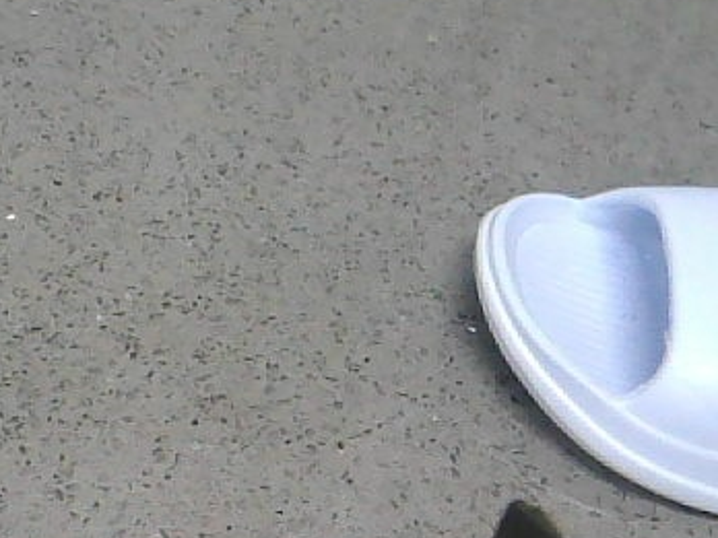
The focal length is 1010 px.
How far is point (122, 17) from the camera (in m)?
0.386
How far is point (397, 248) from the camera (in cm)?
33.1
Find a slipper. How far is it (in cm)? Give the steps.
Pixel: (696, 328)
Edges: (681, 188), (681, 501)
Apparent span = 501 - 188 = 313 px
True span ≈ 9.2 cm
Depth = focal length · true span / apparent span = 1010 · 9.2 / 313 = 29.7 cm
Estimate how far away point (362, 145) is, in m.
0.359
